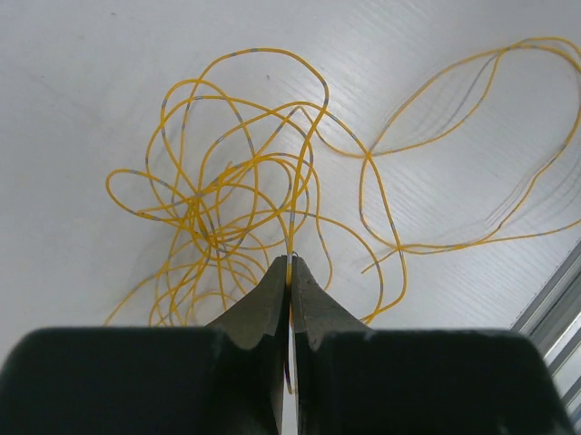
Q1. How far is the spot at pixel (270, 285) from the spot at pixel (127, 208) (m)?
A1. around 0.172 metres

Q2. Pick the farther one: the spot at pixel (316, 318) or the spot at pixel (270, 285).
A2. the spot at pixel (270, 285)

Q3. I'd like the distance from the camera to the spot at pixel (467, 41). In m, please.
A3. around 0.236 metres

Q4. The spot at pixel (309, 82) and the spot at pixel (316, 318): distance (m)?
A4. around 0.190 metres

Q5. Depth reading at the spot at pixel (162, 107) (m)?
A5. around 0.230 metres

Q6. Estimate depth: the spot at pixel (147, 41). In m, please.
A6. around 0.222 metres

